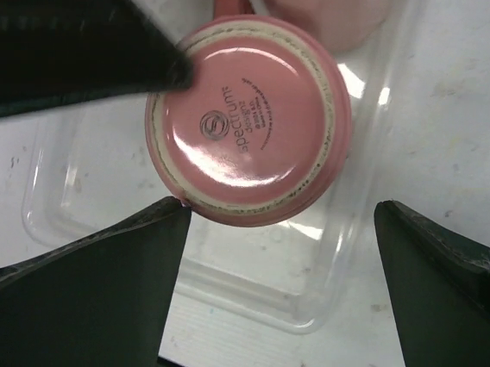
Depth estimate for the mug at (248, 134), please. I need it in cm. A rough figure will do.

14 cm

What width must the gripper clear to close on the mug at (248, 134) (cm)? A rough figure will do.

7 cm

